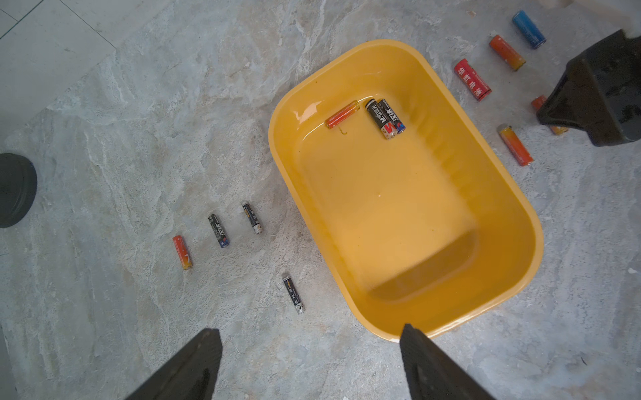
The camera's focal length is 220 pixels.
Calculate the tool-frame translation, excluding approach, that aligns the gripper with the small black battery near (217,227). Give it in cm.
left by 11.9 centimeters, then down by 5.9 centimeters
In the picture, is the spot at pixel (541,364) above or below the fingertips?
below
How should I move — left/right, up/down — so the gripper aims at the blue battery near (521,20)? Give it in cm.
right by 23.2 centimeters, then up by 15.0 centimeters
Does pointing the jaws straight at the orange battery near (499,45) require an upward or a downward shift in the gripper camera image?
up
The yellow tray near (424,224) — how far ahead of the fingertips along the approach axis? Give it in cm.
14.8 centimeters
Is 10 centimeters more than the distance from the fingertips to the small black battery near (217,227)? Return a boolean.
false
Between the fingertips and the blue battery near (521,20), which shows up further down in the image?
the fingertips
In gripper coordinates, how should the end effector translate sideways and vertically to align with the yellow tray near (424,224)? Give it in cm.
right by 12.1 centimeters, then down by 3.8 centimeters
